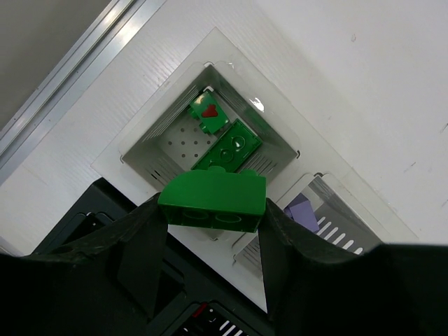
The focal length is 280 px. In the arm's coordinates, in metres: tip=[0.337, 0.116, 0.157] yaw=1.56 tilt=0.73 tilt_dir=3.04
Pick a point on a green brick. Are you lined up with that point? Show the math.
Green brick: pixel (217, 192)
Going straight down, the gripper lands at: (212, 201)
Error right in the picture ≈ 0.001 m
Error up in the picture ≈ 0.010 m
Picture right, in the arm's axes = (cos(yaw), sin(yaw)) = (cos(1.56), sin(1.56)) = (0.011, 1.000)
Picture up, in the arm's axes = (-sin(yaw), cos(yaw)) = (-1.000, 0.011)
Move = error right × picture right + error up × picture up = 0.001 × (0.011, 1.000) + 0.010 × (-1.000, 0.011) = (-0.010, 0.001) m
New position = tip + move = (0.337, 0.116) + (-0.010, 0.001) = (0.327, 0.117) m
Length of the move = √((-0.010)² + 0.001²) = 0.010 m
Lined up (within 0.02 m)? 0.010 < 0.02, so yes
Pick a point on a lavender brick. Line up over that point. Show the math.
Lavender brick: pixel (302, 210)
Going straight down, the gripper lands at: (212, 201)
Error right in the picture ≈ 0.083 m
Error up in the picture ≈ -0.033 m
Picture right, in the arm's axes = (cos(yaw), sin(yaw)) = (cos(1.56), sin(1.56)) = (0.011, 1.000)
Picture up, in the arm's axes = (-sin(yaw), cos(yaw)) = (-1.000, 0.011)
Move = error right × picture right + error up × picture up = 0.083 × (0.011, 1.000) + (-0.033) × (-1.000, 0.011) = (0.034, 0.083) m
New position = tip + move = (0.337, 0.116) + (0.034, 0.083) = (0.371, 0.199) m
Length of the move = √(0.034² + 0.083²) = 0.090 m
Lined up to begin with (within 0.02 m)? 0.090 ≥ 0.02, so no
